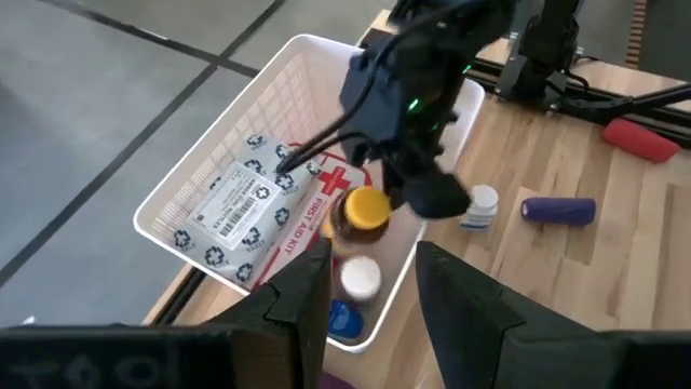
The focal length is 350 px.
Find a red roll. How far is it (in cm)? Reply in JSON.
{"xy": [624, 134], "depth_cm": 62.7}
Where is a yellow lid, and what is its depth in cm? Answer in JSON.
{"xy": [373, 206], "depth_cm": 41.4}
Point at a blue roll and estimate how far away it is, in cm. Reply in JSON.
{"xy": [543, 210], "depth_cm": 56.0}
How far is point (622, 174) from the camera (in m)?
0.617
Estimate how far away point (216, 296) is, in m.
0.555
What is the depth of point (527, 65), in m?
0.680
